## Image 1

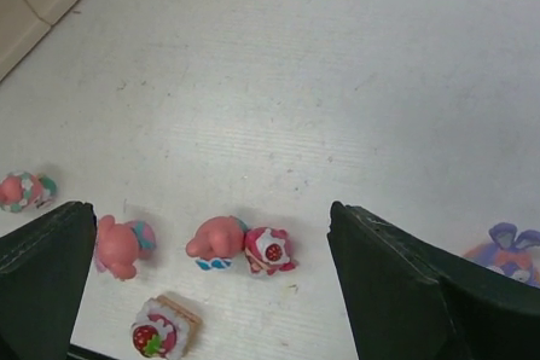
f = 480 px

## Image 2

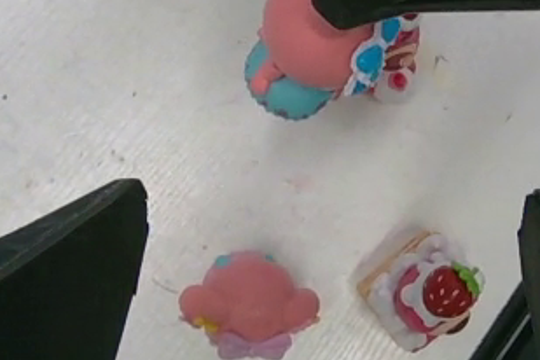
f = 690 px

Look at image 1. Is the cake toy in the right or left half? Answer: left
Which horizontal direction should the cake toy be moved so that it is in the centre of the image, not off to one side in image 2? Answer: left
